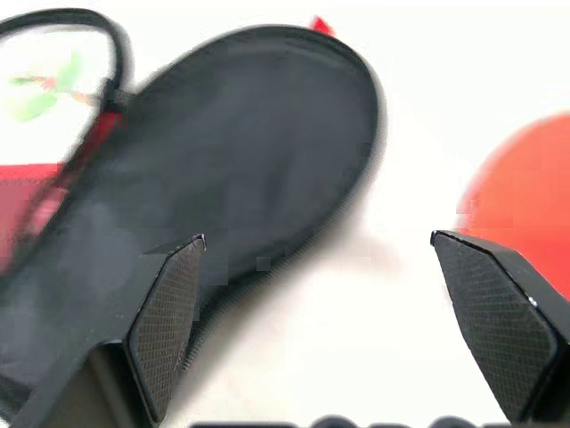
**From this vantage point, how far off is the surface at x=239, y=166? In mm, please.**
216 millimetres.

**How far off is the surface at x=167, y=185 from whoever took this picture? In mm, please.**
214 millimetres.

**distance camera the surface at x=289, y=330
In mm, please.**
174 millimetres.

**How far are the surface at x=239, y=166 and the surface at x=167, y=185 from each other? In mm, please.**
45 millimetres.

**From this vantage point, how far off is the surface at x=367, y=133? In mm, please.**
210 millimetres.

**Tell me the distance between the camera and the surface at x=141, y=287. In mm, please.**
69 millimetres.

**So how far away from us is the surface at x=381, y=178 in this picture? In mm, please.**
202 millimetres.

